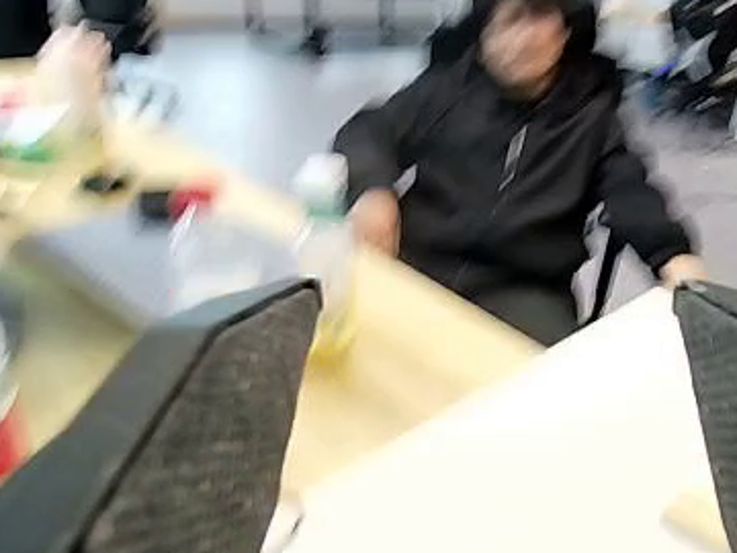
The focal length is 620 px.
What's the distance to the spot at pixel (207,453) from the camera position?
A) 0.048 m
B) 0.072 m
B
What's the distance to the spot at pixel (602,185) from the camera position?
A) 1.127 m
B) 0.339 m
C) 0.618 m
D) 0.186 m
A
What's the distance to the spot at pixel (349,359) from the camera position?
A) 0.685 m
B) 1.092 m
A
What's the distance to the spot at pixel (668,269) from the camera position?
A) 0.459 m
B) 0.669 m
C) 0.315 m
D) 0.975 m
D
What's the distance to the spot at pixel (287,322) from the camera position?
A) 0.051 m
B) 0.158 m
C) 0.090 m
C
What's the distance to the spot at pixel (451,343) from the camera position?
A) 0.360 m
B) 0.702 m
B
